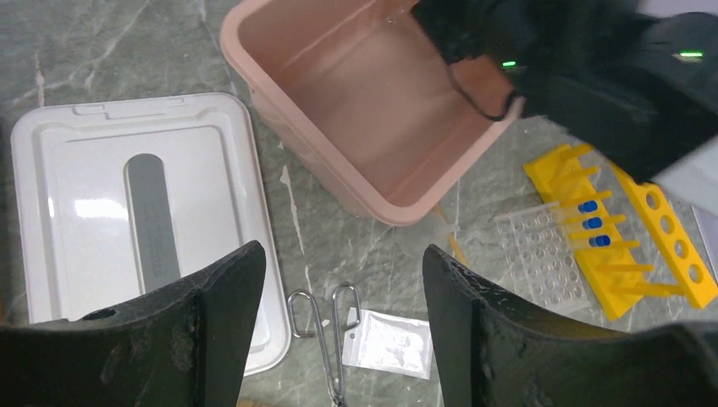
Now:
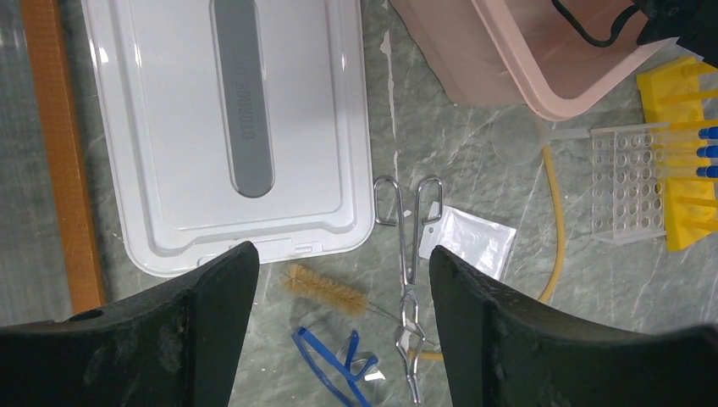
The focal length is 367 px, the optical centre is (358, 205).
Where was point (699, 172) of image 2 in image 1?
[591, 243]
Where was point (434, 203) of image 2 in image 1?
[352, 309]
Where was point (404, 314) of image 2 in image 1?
out of view
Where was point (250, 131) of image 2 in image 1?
[162, 269]
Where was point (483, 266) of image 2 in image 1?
[413, 364]
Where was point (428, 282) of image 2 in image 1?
[358, 391]
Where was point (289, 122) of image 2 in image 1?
[198, 255]
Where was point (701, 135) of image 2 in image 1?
[580, 209]
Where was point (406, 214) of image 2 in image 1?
[325, 323]
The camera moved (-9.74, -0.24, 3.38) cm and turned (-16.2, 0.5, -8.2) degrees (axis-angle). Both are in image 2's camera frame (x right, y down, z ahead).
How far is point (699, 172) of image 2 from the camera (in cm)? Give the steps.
In image 1: (591, 243)
Lens distortion: small
Without the rotation = (591, 243) rotated by (16.2, -0.5, 8.2) degrees = (586, 172)
Disparity in x = 586 - 699 = -113 px
Pixels from centre = 586 - 358 = 228 px
Depth = (focal length * move right - pixels from centre * move ahead) / disparity = (367 * (-9.74) - 228 * 3.38) / (-113) = (-3574.58 - 770.64) / (-113) = -4345.22 / (-113) = 38.5 cm
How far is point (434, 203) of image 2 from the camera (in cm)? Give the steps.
In image 1: (352, 309)
Lens distortion: small
Without the rotation = (352, 309) rotated by (16.2, -0.5, 8.2) degrees = (342, 201)
Disparity in x = 342 - 434 = -92 px
Pixels from centre = 342 - 358 = -16 px
Depth = (focal length * move right - pixels from centre * move ahead) / disparity = (367 * (-9.74) - (-16) * 3.38) / (-92) = (-3574.58 - (-54.08)) / (-92) = -3520.5 / (-92) = 38.3 cm
